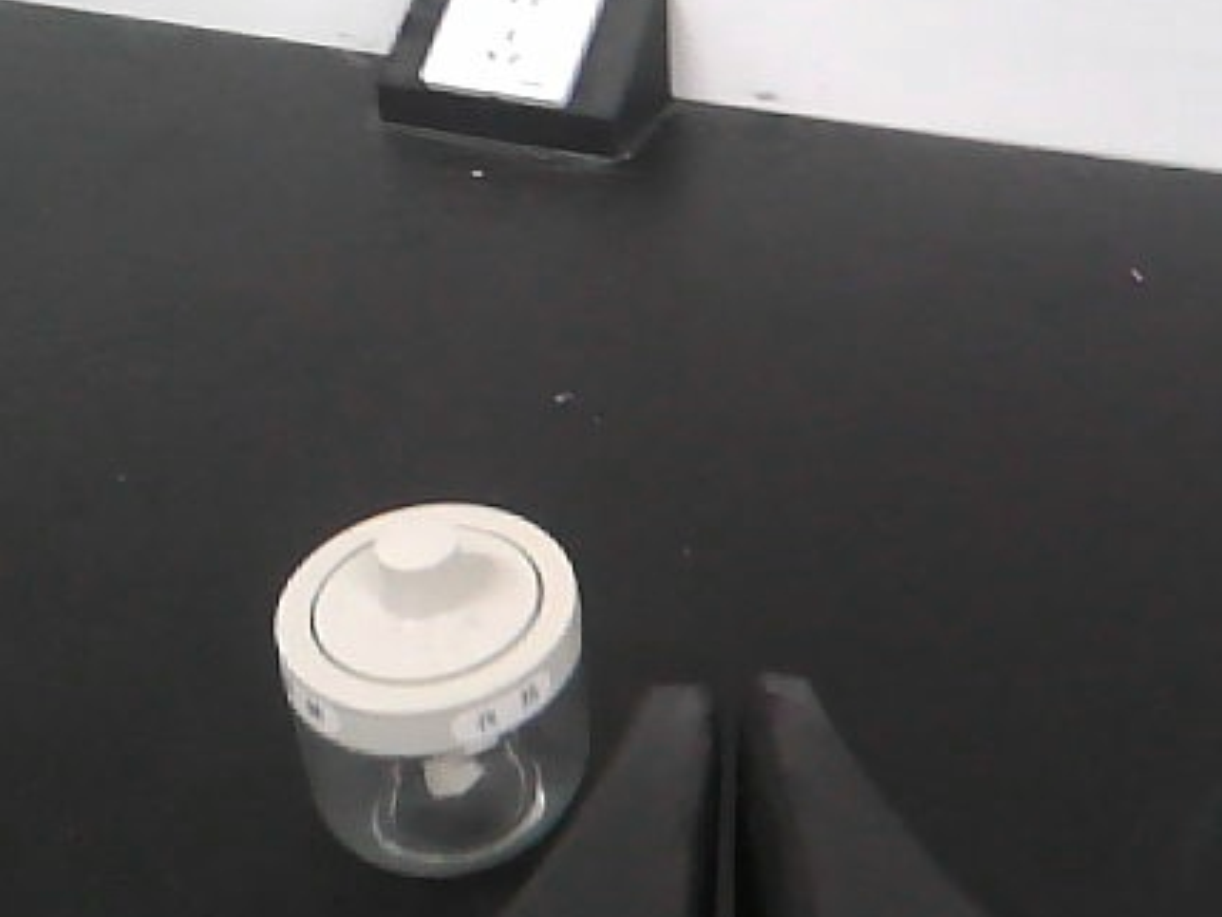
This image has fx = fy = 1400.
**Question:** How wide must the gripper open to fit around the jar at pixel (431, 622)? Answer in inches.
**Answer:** 2.9

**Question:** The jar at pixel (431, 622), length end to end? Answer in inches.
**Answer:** 4.1

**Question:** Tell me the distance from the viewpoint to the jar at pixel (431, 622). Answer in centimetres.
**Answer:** 36.5

